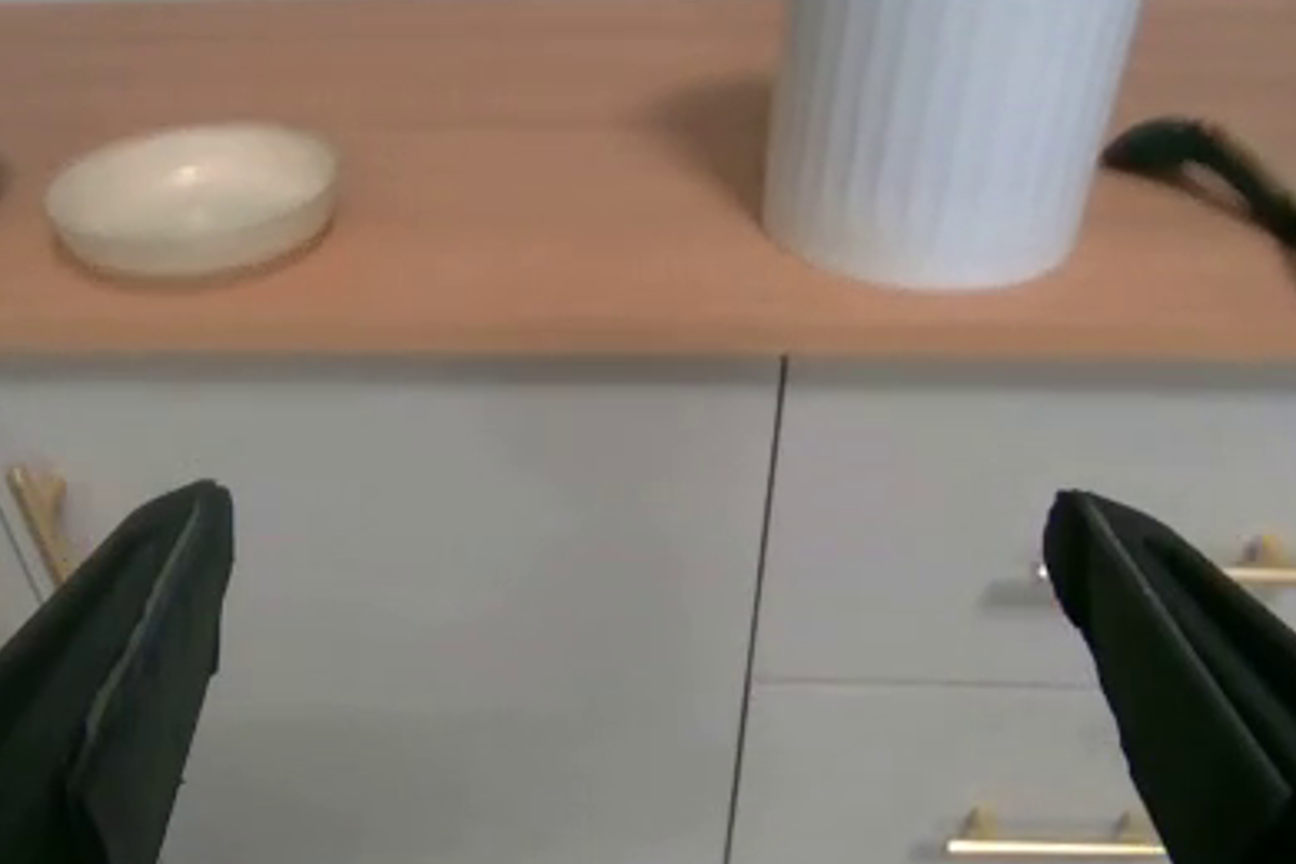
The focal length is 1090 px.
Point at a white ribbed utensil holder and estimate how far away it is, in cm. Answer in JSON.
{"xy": [952, 68], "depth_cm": 40.4}
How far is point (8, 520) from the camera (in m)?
0.549
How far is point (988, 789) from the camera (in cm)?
65.6
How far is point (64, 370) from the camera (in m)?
0.482
